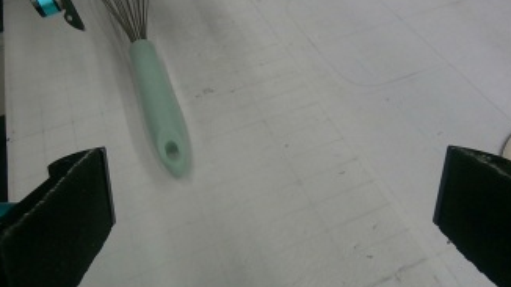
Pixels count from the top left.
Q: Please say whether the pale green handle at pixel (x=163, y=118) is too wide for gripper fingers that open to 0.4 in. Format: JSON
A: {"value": true}
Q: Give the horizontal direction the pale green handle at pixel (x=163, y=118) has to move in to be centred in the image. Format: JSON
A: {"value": "right"}
